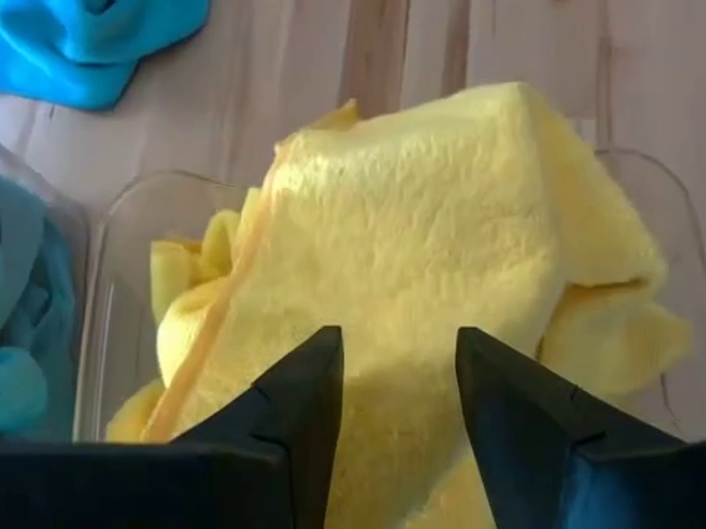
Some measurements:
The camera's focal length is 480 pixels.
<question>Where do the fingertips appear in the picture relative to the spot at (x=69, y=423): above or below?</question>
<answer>above</answer>
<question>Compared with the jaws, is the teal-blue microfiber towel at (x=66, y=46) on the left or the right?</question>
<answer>left</answer>
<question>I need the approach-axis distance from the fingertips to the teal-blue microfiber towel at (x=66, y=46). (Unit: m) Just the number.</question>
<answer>0.253</answer>
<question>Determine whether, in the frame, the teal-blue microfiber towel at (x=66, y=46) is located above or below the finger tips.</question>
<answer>above</answer>
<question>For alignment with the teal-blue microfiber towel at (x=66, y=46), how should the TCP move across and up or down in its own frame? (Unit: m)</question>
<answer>left by 0.211; up by 0.088</answer>
